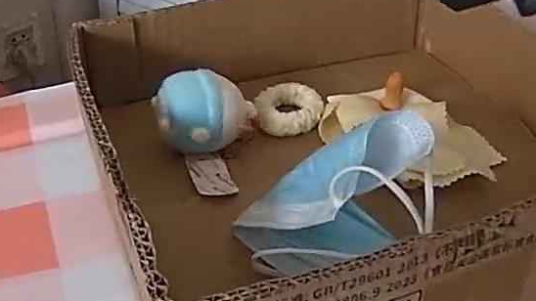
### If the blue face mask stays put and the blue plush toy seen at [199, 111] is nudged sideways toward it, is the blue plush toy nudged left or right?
Right.

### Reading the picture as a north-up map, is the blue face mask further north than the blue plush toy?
No.

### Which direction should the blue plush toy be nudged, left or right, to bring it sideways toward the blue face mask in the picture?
Right.

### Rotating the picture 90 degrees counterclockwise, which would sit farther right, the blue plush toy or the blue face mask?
The blue face mask.

